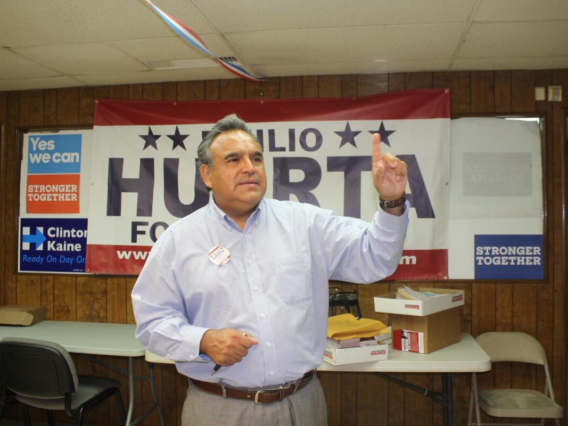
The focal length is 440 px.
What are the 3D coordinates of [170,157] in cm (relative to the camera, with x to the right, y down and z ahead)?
(-89, -43, 350)

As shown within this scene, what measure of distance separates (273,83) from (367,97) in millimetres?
733

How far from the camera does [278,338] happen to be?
1468 millimetres

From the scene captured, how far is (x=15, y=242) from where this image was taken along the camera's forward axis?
377 cm

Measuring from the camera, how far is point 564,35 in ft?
8.53

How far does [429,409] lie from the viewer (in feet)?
10.5

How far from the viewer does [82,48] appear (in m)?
2.89

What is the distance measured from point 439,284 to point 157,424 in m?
2.42

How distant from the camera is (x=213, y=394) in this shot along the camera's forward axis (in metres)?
1.55

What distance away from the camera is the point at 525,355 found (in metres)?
2.98

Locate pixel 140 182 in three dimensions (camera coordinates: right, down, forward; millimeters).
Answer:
(-1126, -237, 3528)

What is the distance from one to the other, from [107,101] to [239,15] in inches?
65.9

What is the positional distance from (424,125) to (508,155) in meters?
0.65

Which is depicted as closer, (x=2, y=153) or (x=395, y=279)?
(x=395, y=279)

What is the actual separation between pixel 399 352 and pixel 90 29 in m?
2.62

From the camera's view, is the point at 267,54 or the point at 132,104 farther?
the point at 132,104

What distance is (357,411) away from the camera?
10.8 ft

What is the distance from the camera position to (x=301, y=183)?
335cm

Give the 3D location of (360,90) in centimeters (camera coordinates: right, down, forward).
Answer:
(58, -92, 334)

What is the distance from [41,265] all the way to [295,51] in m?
2.69
